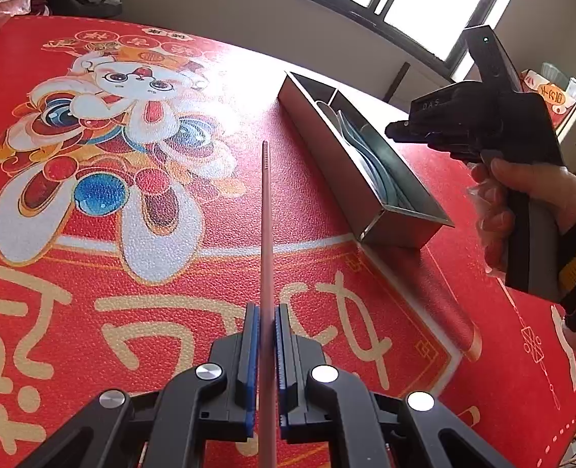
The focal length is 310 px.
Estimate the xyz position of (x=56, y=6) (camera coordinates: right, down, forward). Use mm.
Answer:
(-679, -691, 552)

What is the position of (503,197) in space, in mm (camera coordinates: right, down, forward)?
(153, -25, 183)

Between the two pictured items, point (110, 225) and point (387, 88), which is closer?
point (110, 225)

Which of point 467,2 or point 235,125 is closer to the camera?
point 235,125

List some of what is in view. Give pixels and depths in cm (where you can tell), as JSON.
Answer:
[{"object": "red table mat", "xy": [13, 300], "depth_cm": 9.7}, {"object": "steel utensil box", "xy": [369, 178]}]

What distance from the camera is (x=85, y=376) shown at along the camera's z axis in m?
0.10

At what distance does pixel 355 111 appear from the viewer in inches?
15.06

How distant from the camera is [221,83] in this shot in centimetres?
36.4

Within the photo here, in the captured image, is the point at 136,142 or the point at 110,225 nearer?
the point at 110,225

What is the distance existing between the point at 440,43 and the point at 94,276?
2.04 metres

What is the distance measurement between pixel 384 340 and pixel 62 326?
175 mm

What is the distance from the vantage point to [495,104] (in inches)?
6.59

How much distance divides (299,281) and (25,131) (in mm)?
228

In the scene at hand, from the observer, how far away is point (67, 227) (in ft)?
0.45

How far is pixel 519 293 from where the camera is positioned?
332 millimetres

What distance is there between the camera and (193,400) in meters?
0.07

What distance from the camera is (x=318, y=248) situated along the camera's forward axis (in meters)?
0.21

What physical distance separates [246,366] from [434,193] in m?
0.40
